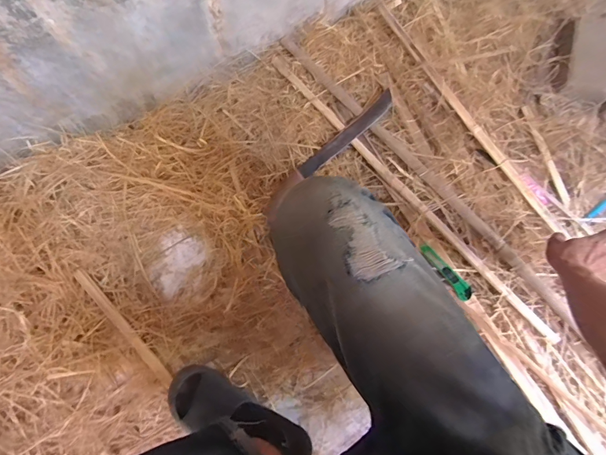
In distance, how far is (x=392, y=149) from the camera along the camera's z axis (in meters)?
0.843

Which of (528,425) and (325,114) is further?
(325,114)

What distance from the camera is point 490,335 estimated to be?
798 mm

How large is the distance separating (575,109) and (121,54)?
1.048 meters

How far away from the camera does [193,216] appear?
80.2cm

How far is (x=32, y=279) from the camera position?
725 millimetres

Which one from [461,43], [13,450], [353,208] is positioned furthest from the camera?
[461,43]

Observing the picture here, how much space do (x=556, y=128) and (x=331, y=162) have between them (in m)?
0.552

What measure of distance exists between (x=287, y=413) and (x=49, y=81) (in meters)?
0.798

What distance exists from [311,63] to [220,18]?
9.41 inches

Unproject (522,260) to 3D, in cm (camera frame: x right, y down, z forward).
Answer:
(45.7, 6.6, 81.8)

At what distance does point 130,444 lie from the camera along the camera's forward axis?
28.99 inches

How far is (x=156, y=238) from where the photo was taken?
81.9cm

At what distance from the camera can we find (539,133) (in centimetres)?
90.6

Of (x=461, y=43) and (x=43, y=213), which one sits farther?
(x=461, y=43)

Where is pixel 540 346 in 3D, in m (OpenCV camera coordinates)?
(0.478, 0.239, 0.804)

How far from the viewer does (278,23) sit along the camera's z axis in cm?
82.6

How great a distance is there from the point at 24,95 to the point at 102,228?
1.005 ft

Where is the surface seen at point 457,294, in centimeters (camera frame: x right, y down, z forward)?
(32.1, 13.8, 81.1)

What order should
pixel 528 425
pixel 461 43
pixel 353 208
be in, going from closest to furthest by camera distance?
pixel 353 208 < pixel 528 425 < pixel 461 43

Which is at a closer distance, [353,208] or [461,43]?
[353,208]

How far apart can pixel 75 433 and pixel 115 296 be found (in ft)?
0.876

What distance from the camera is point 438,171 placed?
2.769 feet
